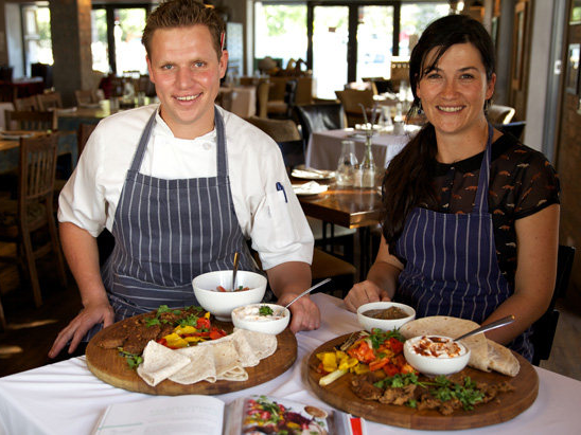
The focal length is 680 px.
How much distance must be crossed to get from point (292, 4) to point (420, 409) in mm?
15104

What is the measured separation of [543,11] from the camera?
6651 millimetres

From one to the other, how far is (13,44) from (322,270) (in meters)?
15.5

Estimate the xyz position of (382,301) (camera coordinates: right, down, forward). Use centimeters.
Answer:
(22, 20, 166)

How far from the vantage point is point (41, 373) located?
1322 millimetres

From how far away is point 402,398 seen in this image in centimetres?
114

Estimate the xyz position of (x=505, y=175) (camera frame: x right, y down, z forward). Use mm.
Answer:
(556, -110, 1764)

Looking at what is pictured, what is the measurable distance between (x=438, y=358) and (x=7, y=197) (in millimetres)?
4426

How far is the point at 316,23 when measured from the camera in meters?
15.2

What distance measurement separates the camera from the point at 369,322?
142 cm

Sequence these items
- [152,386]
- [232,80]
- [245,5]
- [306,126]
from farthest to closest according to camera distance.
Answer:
[245,5]
[232,80]
[306,126]
[152,386]

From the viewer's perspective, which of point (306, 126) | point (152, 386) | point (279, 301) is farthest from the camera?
point (306, 126)

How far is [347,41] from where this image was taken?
15.1 meters

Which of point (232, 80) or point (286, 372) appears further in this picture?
point (232, 80)

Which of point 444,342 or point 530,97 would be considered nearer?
point 444,342

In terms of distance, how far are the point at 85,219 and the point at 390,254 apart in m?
0.89

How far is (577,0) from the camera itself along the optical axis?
15.3 feet

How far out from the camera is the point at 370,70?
600 inches

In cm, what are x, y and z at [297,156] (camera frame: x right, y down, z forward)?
(4, -34, 372)

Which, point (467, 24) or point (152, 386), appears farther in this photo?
point (467, 24)

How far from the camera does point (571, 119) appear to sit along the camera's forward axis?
4.67 m

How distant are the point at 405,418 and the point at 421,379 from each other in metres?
0.12

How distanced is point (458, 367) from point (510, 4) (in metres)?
9.20
